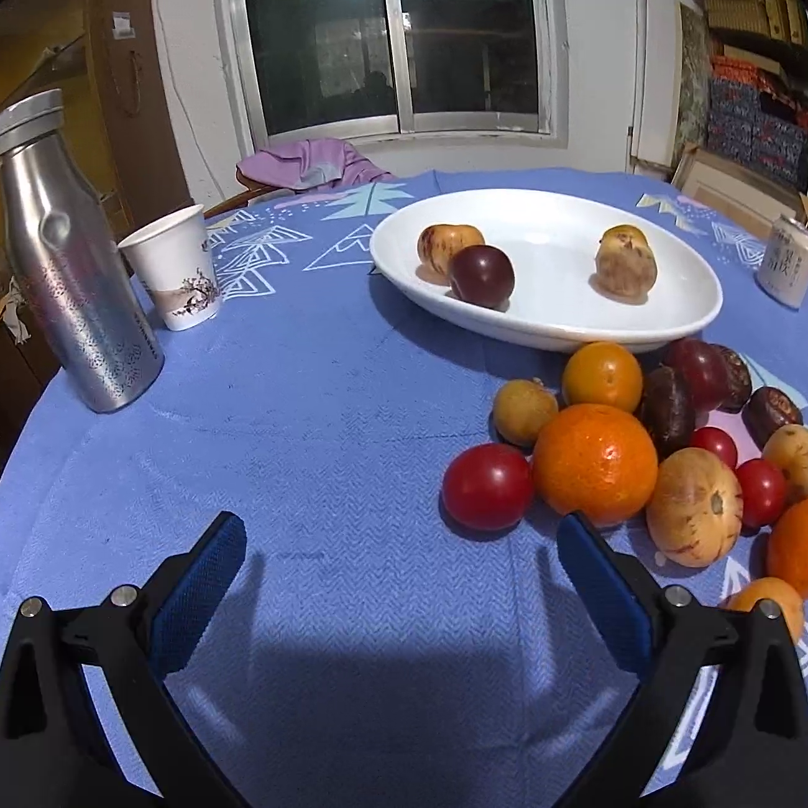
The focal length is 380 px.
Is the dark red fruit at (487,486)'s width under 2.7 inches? Yes.
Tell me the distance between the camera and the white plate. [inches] 12 inches.
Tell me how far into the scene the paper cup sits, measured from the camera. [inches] 8 inches.
